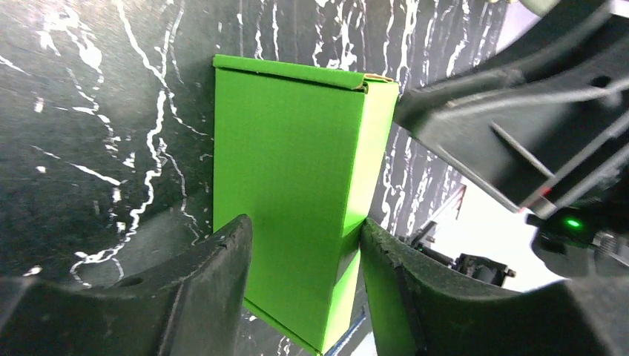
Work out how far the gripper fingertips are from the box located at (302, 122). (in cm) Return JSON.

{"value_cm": 4.8}

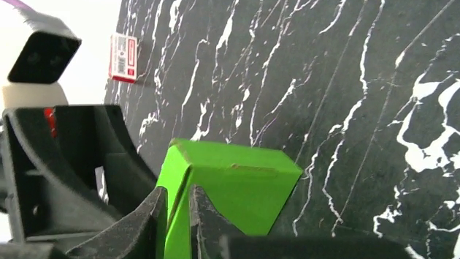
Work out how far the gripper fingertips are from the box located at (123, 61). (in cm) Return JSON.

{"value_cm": 36.4}

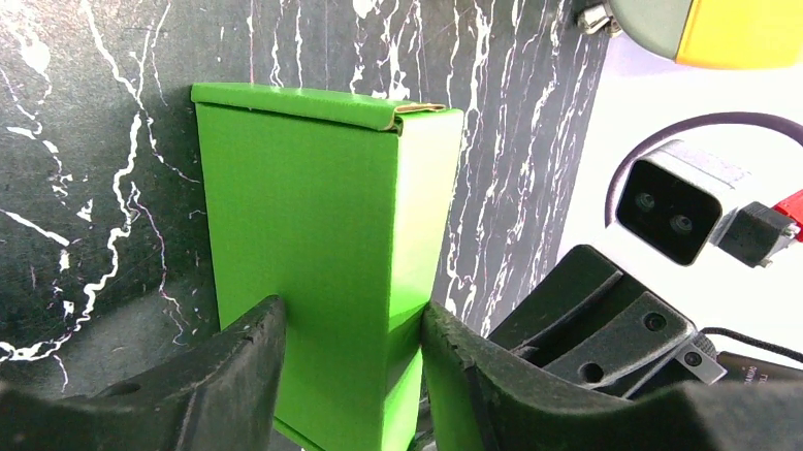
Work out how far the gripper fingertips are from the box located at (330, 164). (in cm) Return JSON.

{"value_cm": 5.2}

